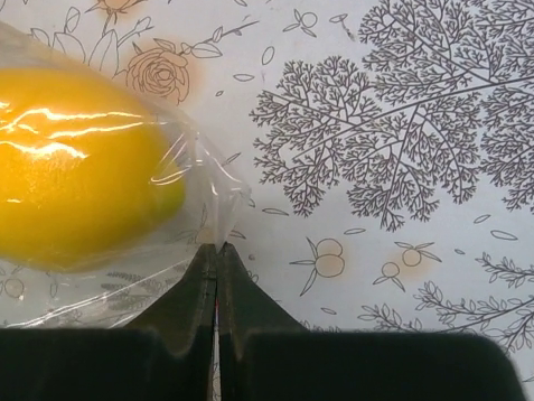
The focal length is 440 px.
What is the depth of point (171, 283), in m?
0.179
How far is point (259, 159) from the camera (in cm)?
17.1
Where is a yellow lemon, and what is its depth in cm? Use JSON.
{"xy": [48, 166], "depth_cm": 13.6}
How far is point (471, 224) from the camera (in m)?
0.160
